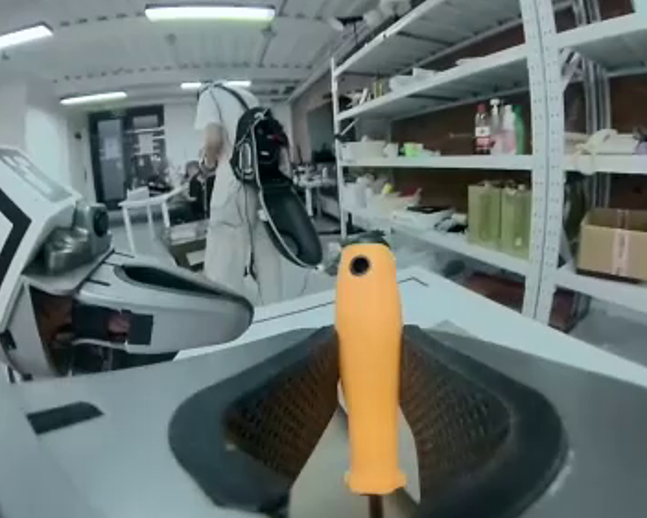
Check which of the point at <564, 306> and the handle near <369, 329> is farther from the camera. -> point at <564, 306>
Quick check: how far is the handle near <369, 329> from the point at <454, 41> (centimetres)? Round it. Leave out the unit. -> 217
Camera-wise, the point at <454, 41> or the point at <356, 100>, which is closer? -> point at <454, 41>
Which object, the point at <579, 111> or the point at <137, 23>, has more distance to the camera? -> point at <137, 23>
How far does the point at <447, 100> lie from the point of view of this shot (centimetres)? Round it. Leave out the unit. -> 160
Depth estimate for the point at <397, 330>, please. Measure in centimetres. Round it. Leave out the unit. -> 11
Estimate, in the real 3D scene, the distance from the point at <579, 111> to the point at <356, 100>. Measure in centimetres. Round it. Leave out the unit. -> 177
distance the point at <564, 306> and the point at <397, 330>
Measure in centimetres. Round it. Leave out the unit. -> 166
